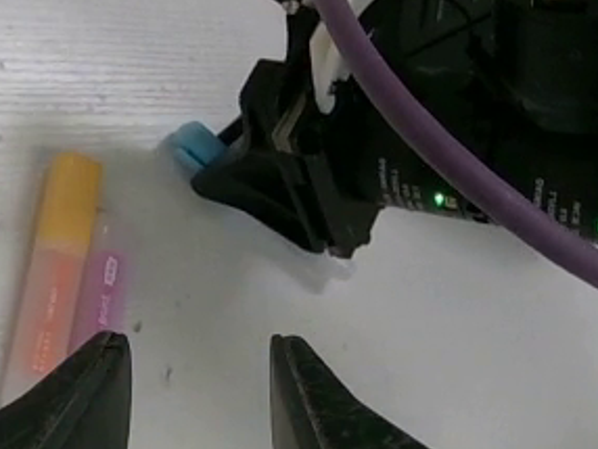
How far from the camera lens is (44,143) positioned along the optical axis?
0.369m

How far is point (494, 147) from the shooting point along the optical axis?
0.287 meters

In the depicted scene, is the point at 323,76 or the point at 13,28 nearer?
the point at 323,76

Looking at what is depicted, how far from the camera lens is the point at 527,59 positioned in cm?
24.4

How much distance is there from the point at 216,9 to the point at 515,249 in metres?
0.247

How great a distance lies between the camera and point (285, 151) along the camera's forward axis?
0.304 m

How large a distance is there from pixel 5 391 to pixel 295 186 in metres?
0.152

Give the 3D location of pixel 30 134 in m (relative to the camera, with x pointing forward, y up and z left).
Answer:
(0.366, 0.041, 0.122)

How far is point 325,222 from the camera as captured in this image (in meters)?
0.344

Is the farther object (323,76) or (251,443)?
(251,443)

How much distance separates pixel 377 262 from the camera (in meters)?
0.471

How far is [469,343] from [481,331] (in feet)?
0.045

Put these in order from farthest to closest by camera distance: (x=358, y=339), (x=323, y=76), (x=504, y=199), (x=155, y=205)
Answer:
(x=358, y=339), (x=155, y=205), (x=323, y=76), (x=504, y=199)

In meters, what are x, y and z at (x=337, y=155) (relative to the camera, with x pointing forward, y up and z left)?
(0.307, 0.025, -0.014)

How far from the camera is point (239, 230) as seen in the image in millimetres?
422

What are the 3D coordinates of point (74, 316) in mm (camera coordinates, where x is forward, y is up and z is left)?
(352, -41, 99)

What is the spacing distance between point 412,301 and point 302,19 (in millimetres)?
226

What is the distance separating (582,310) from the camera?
568 mm

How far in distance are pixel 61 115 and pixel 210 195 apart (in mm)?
80

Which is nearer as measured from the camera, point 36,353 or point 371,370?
point 36,353

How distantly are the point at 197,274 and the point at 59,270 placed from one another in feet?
0.250

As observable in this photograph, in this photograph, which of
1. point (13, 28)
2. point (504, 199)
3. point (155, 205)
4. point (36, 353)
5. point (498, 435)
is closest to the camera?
point (504, 199)

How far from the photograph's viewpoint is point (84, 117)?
382 millimetres
